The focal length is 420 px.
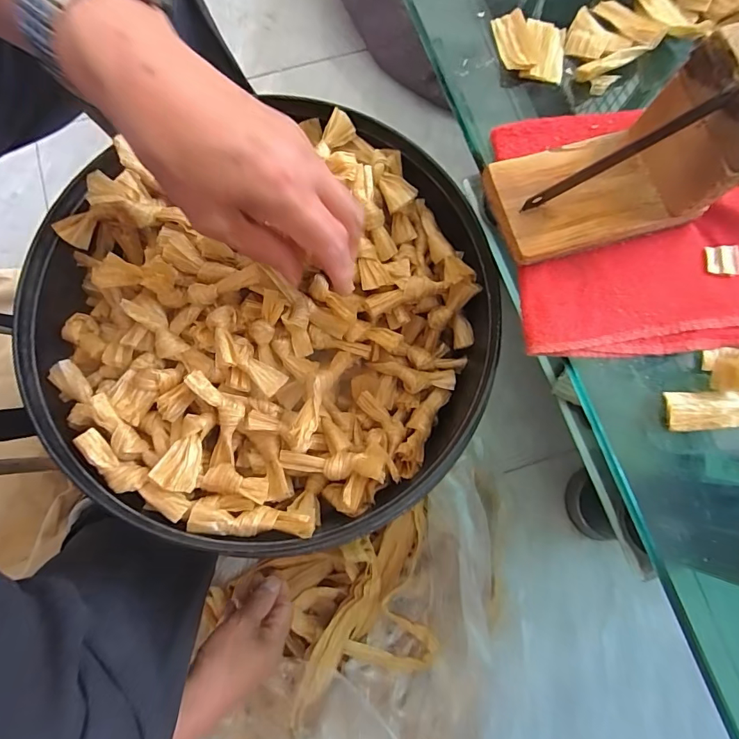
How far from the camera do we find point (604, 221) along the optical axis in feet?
0.778

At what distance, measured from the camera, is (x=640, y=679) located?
1.927 ft

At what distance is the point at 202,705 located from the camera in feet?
1.121

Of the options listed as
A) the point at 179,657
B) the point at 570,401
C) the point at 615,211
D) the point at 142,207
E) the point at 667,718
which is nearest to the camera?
the point at 615,211

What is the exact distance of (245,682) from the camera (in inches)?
14.68

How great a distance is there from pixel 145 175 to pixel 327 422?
0.730ft

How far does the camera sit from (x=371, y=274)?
1.029 feet

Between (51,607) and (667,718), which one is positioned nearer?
(51,607)

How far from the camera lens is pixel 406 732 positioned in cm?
52.0

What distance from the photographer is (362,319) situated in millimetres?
328

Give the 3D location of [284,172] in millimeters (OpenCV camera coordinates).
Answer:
(-42, -96, 203)

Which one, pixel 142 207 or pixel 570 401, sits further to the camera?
pixel 570 401

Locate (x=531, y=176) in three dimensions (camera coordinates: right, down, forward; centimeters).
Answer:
(9.2, -11.0, 24.0)

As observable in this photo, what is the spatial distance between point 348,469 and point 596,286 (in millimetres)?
190

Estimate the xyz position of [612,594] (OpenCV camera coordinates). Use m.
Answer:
(0.333, 0.308, 0.602)

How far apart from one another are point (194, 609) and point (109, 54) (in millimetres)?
423

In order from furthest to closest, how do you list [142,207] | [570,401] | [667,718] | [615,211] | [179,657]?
[667,718] → [570,401] → [179,657] → [142,207] → [615,211]

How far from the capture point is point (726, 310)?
242mm

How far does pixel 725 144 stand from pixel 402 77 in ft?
2.266

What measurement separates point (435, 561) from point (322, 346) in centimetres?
35.3

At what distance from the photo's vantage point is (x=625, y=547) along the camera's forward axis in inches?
19.82

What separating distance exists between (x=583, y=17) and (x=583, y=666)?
0.718 meters

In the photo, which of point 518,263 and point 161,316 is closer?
point 518,263
